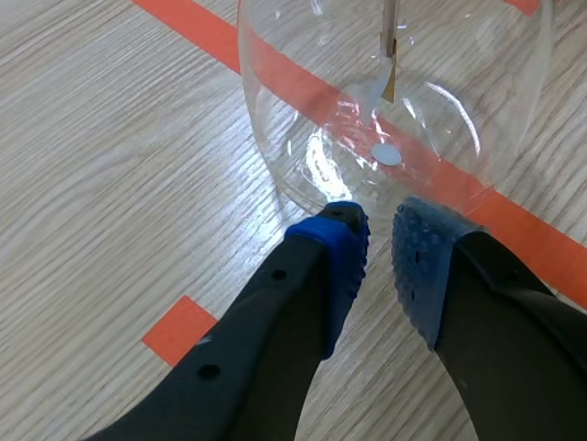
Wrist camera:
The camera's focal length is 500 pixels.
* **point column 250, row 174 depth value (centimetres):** 19.5
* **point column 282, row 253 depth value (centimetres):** 9.7
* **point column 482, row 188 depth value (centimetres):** 17.8
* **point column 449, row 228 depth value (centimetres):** 10.2
